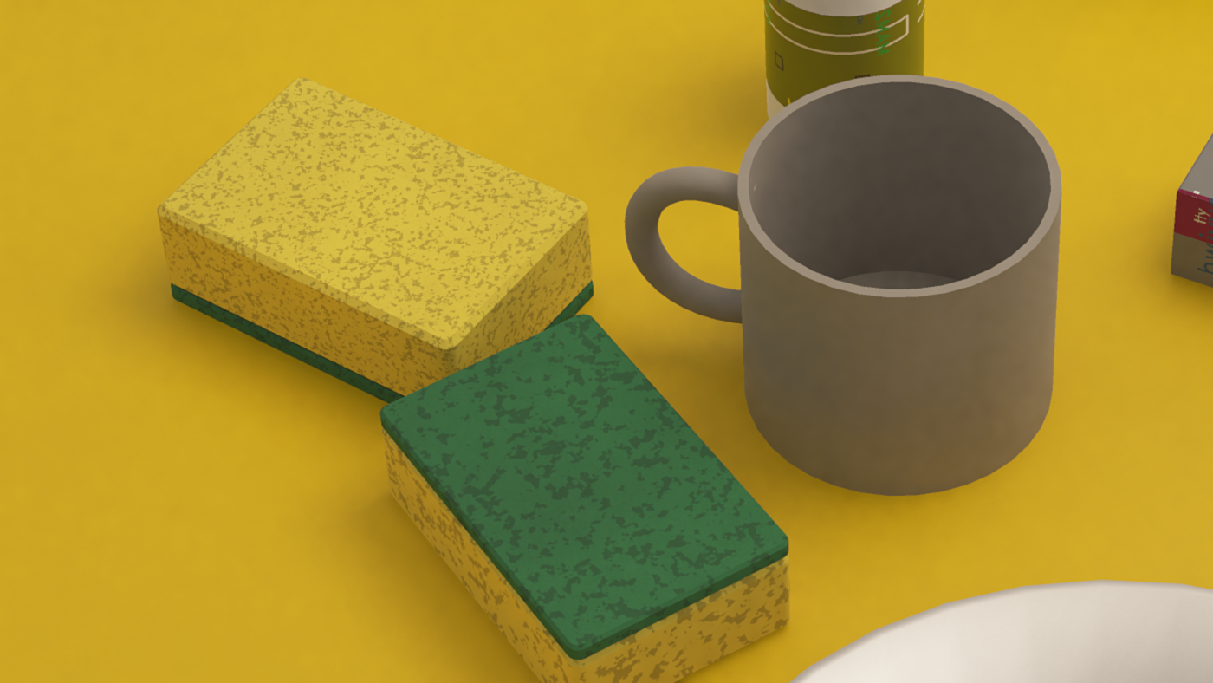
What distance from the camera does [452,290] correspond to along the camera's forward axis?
45.03 inches

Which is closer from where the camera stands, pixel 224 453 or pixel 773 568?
pixel 773 568

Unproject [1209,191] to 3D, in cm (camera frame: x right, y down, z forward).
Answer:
(17.8, -4.4, 116.1)

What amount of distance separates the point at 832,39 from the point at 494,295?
5.44 inches

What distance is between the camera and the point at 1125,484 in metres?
1.130

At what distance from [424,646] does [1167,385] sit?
0.234 metres

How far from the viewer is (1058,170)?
1106 mm

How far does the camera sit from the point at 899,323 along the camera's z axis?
42.57 inches

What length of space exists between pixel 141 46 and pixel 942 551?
0.337 m

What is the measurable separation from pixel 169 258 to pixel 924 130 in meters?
0.230

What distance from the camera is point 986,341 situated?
1094mm

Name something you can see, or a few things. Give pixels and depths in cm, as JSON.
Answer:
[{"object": "sponge", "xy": [372, 244], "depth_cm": 115.9}]

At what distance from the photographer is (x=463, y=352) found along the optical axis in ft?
3.729

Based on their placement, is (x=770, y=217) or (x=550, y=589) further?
(x=770, y=217)

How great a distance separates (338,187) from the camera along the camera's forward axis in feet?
3.860

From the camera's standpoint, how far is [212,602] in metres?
1.116

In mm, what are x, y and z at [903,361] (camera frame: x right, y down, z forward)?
(82, 6, 1092)
